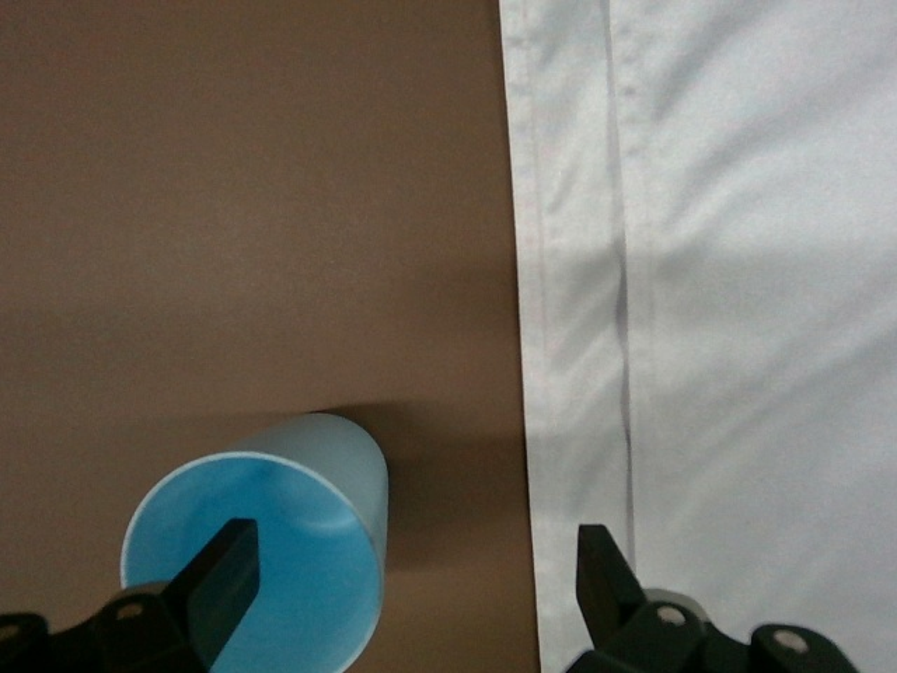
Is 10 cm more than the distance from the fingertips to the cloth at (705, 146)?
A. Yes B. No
B
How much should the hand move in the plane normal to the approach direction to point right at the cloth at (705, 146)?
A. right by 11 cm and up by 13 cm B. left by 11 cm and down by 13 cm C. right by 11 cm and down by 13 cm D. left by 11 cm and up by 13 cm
A
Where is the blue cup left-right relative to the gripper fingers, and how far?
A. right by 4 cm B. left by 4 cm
B
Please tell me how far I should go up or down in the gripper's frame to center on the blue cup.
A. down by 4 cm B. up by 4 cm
A
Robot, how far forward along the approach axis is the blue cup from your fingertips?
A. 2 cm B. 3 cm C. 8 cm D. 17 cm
B
